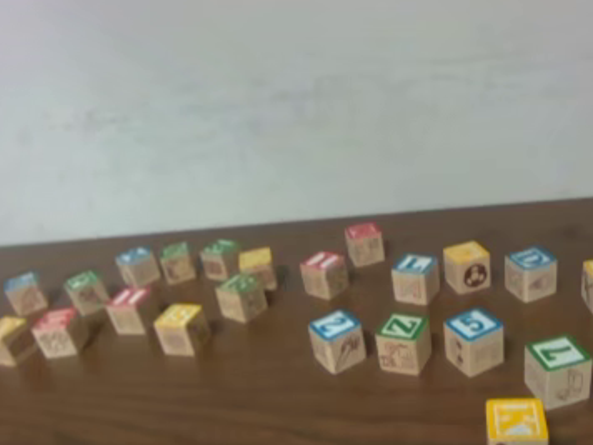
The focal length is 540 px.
the green-topped cube located at [558, 369] distance to camera: 0.32 m
Euclidean the green-topped cube located at [558, 369]–the lone yellow cube located at [517, 435]: 0.06 m
true width of the green-topped cube located at [558, 369]: 0.04 m
measured depth of the lone yellow cube located at [517, 435]: 0.28 m
